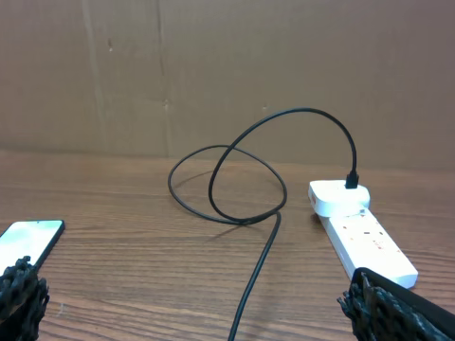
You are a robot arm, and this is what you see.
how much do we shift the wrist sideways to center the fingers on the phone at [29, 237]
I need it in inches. 8.9 inches left
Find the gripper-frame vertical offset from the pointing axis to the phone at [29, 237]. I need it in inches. 6.9 inches down
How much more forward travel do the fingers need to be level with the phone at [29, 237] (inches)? ~10.0 inches
